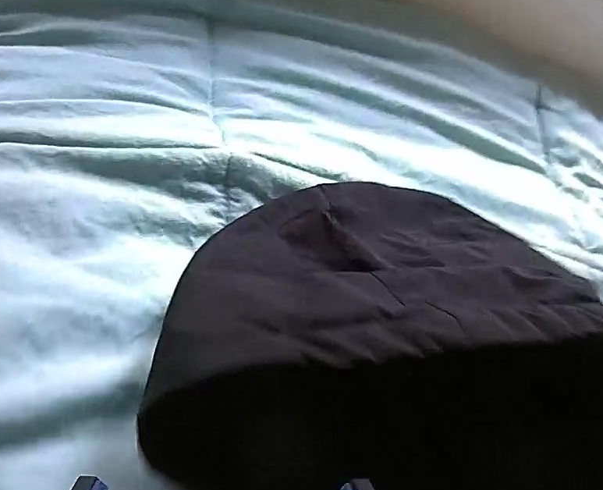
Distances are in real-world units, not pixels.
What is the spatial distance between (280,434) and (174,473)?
3.9cm

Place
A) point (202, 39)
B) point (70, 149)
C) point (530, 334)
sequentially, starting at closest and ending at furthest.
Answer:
1. point (530, 334)
2. point (70, 149)
3. point (202, 39)

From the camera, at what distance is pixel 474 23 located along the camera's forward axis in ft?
1.932

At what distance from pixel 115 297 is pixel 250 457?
0.437ft

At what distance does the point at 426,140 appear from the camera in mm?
443

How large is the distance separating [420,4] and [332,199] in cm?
46.4

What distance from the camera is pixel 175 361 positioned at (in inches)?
5.82

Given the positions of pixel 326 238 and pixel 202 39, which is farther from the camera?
pixel 202 39

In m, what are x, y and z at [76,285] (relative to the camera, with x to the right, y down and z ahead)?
(-0.121, 0.019, 0.239)

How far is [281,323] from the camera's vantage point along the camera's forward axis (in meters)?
0.155

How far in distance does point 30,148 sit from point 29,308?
0.128m

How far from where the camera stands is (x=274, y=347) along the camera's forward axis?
14.5cm

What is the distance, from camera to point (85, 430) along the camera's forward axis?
0.190 meters

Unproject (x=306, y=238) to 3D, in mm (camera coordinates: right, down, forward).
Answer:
(3, -3, 218)

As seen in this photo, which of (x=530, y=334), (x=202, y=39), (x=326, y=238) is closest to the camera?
(x=530, y=334)

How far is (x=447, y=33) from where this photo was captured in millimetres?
561

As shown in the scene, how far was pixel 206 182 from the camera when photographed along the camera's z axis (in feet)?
1.036

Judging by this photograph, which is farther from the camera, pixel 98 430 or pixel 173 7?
pixel 173 7

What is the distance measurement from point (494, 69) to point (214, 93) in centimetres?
38.0

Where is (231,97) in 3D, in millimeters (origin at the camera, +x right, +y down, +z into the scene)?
(-54, -125, 386)

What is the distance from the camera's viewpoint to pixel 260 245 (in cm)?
20.7

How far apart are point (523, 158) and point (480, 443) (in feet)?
1.342

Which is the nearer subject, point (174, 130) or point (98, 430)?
point (98, 430)
